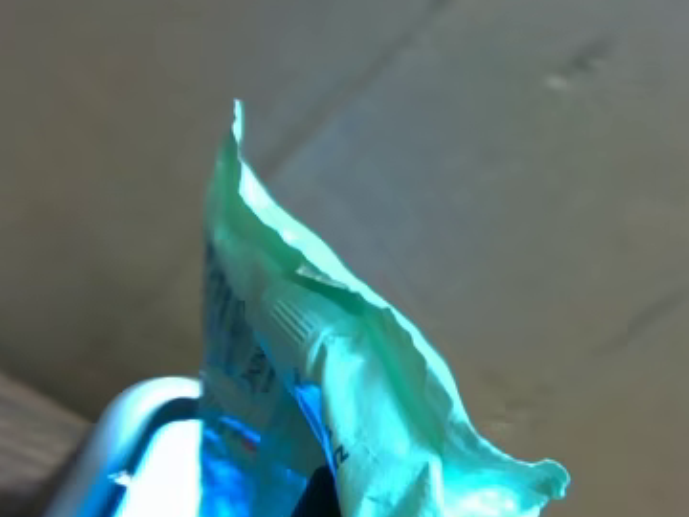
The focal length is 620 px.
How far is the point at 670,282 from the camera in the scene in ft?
0.743

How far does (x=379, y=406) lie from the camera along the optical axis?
82 mm

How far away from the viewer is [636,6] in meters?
0.184

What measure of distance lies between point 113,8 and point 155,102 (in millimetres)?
29

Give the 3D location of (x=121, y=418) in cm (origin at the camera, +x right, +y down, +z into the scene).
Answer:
(-5.4, 3.9, 15.3)

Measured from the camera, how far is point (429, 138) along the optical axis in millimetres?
206

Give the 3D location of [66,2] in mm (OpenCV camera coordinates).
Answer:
(-84, -77, 194)

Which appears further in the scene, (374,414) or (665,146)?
(665,146)

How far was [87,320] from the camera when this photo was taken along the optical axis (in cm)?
24.1

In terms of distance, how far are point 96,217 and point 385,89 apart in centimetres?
11.0

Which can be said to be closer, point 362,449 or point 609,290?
point 362,449

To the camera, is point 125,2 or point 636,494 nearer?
point 125,2

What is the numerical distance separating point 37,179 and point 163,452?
117 mm

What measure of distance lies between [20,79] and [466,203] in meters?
0.152

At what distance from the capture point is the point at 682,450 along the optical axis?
0.863 ft

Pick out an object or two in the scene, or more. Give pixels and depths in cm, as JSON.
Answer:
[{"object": "scanner", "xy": [134, 489], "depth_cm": 14.4}, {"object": "packet", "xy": [345, 383], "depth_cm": 8.3}]

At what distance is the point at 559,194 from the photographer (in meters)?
0.213

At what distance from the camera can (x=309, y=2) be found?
0.622 feet
